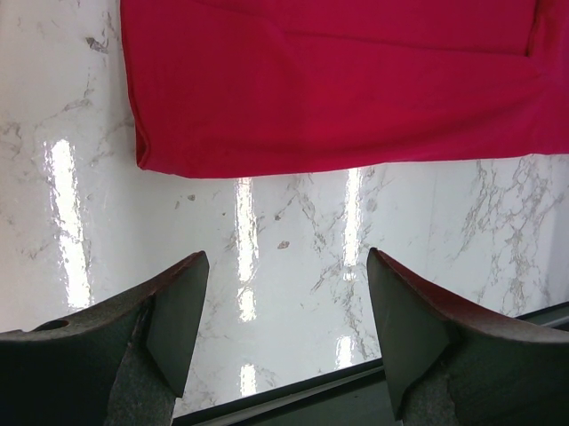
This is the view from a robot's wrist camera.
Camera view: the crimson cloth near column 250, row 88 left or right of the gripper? left
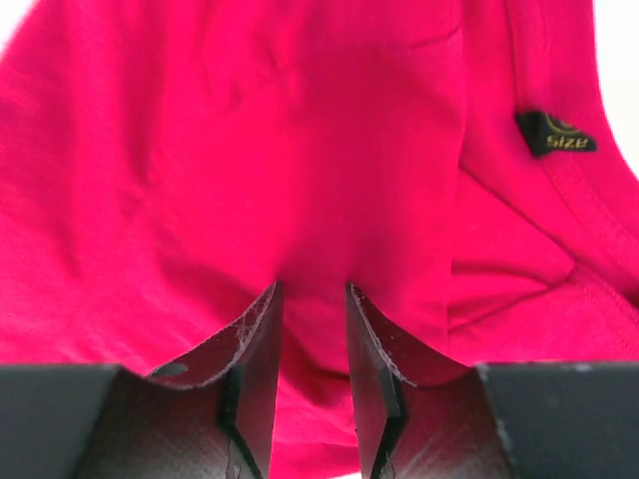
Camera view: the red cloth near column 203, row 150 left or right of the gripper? left
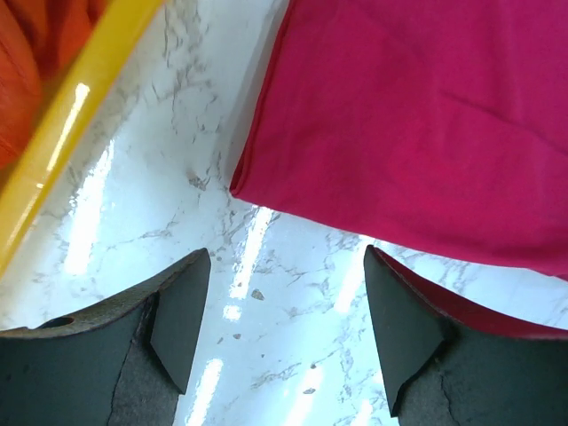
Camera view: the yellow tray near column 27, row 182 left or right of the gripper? left
